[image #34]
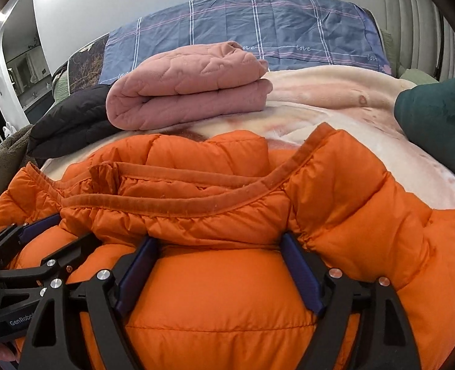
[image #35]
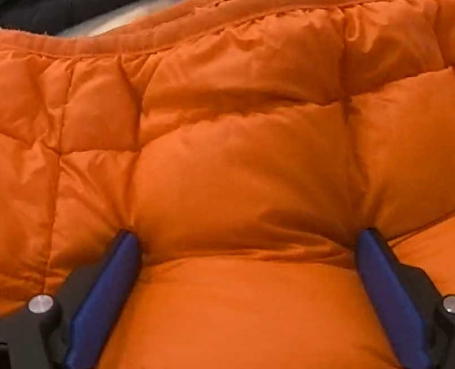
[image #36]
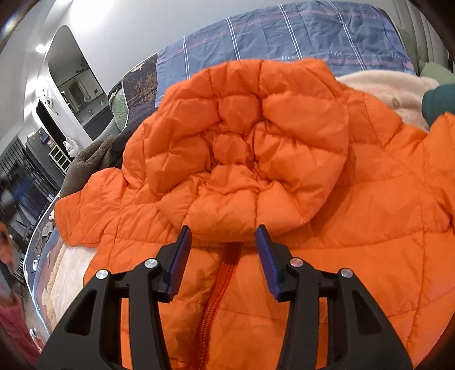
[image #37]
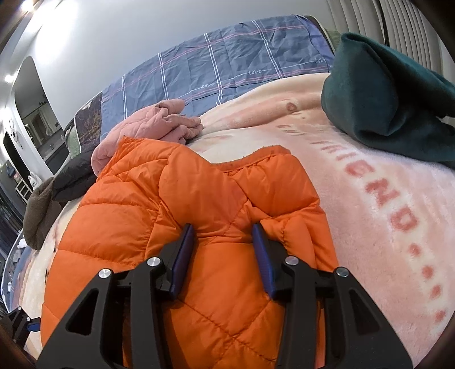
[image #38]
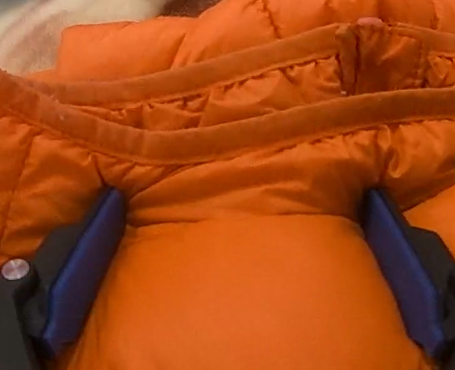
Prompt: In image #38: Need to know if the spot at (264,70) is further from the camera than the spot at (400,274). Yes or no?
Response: yes

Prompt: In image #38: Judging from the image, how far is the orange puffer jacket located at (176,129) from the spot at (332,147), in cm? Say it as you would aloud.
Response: four centimetres

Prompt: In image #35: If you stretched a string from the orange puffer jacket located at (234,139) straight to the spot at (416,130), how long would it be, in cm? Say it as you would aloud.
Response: six centimetres

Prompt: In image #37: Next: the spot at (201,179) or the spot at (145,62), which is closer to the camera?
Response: the spot at (201,179)

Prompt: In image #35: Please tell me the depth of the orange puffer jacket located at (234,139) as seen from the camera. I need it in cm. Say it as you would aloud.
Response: ten centimetres

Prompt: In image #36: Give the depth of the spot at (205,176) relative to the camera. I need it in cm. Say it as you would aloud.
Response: eighteen centimetres

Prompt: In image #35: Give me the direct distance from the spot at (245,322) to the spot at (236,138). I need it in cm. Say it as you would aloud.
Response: five centimetres

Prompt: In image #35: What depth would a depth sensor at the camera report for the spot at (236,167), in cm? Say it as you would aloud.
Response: ten centimetres

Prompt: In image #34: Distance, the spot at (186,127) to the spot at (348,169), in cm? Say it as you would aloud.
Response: seventeen centimetres

